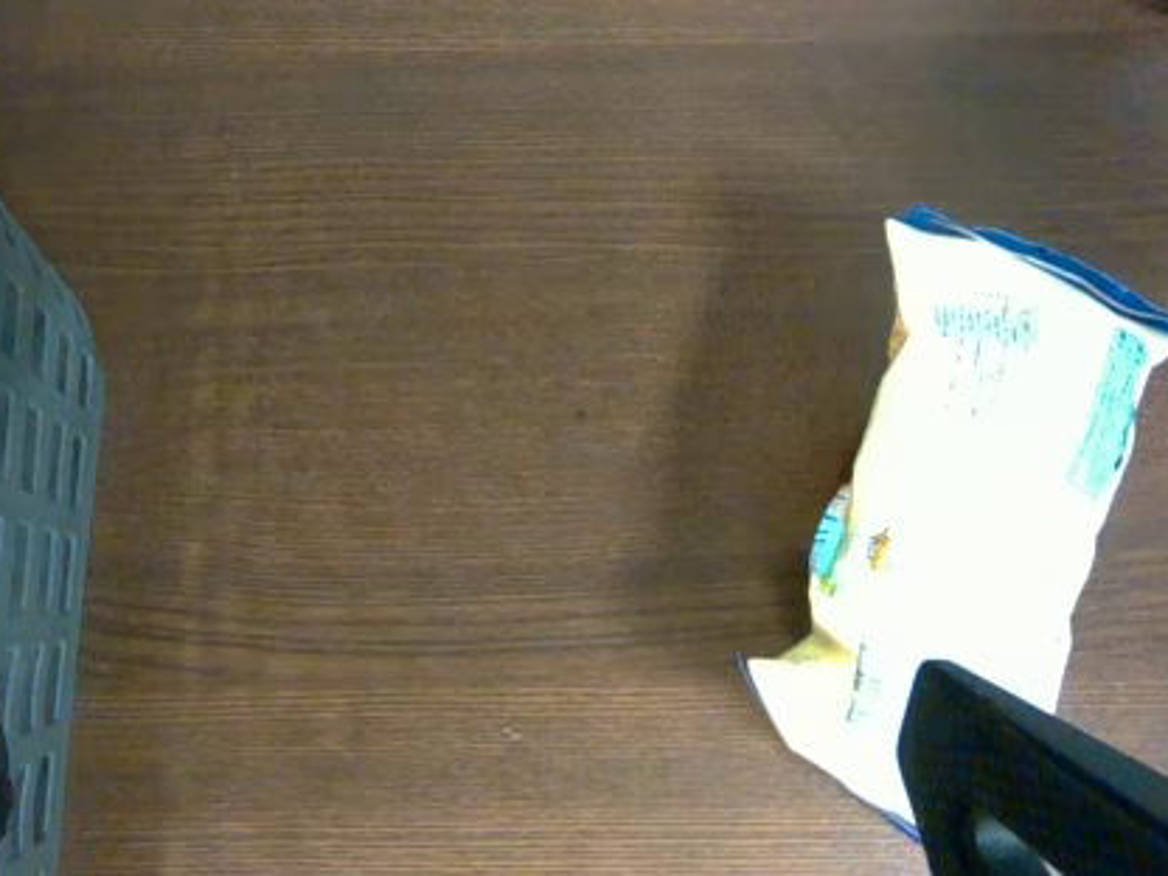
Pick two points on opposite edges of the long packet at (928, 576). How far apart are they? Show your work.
True span ≈ 20.4 cm
Opposite edges: (849, 786), (1052, 250)
Span in the image = √((1052 − 849)² + (786 − 250)²) = 573 px
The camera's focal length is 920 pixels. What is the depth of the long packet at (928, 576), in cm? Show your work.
Depth = focal length × true span / span in the image = 920 × 20.4 / 573 = 32.8 cm
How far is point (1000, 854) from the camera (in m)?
0.08
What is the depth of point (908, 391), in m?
0.32
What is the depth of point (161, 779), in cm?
35.3
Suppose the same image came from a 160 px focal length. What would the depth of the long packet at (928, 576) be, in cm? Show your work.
Depth = focal length × true span / span in the image = 160 × 20.4 / 573 = 5.7 cm
